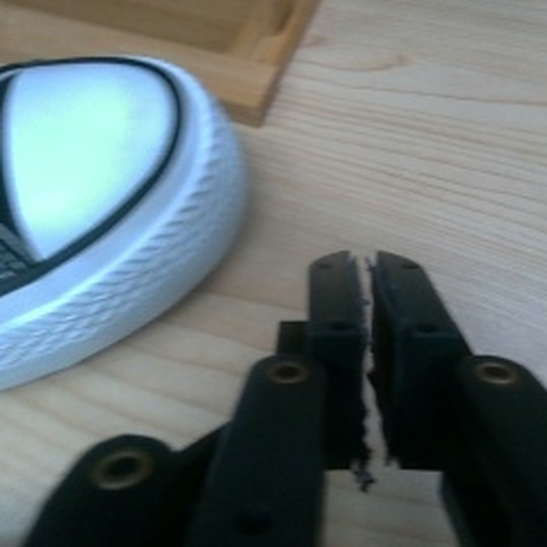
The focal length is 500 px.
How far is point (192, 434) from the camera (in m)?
0.128
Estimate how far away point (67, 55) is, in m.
0.180
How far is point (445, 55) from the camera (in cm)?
18.8
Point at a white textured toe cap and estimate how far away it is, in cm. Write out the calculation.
Pixel: (90, 112)
Endpoints: (3, 161), (162, 161)
Span in pixels = 162 − 3 = 159 px
Physical span ≈ 3.5 cm
Depth = focal length × physical span / span in pixels = 500 × 3.5 / 159 = 11.0 cm
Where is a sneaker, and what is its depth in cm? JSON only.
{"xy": [39, 183], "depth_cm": 10.7}
